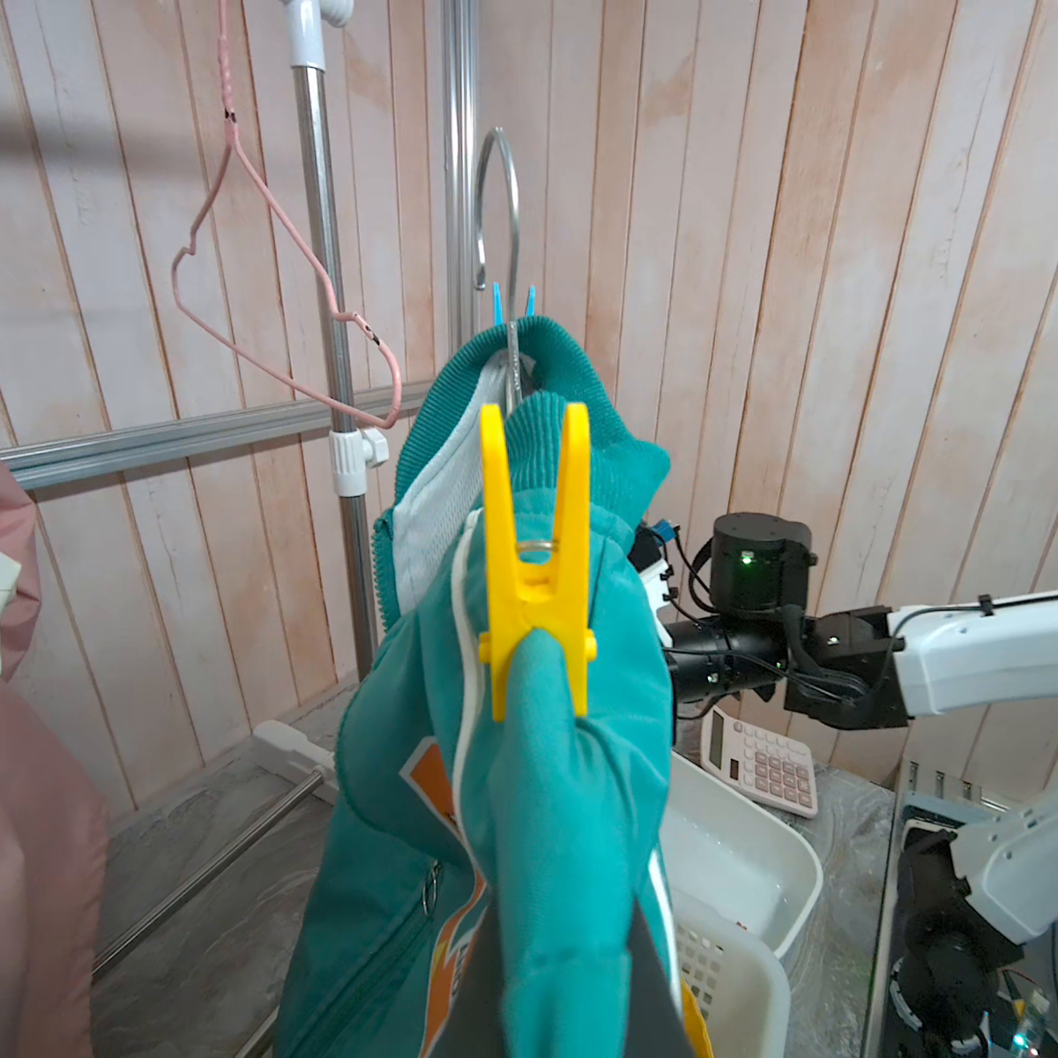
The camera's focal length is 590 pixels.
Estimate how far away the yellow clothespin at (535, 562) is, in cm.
9.7
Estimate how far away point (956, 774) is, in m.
0.759
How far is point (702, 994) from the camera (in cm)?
46.9
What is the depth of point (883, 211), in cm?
63.5
